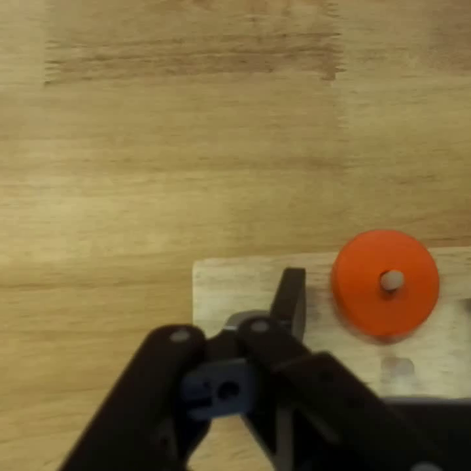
Let's figure out how wide the red-orange disc @ [367, 301] is. (in millimetres)
=> My estimate is 43 millimetres.
How far off is the pale wooden board @ [237, 287] from whoever took this picture (millimetres)?
=> Approximately 199 millimetres.
Calculate the distance from the pale wooden board @ [237, 287] to the red-orange disc @ [367, 301]. (in millimetres)
=> Around 54 millimetres, point to point.
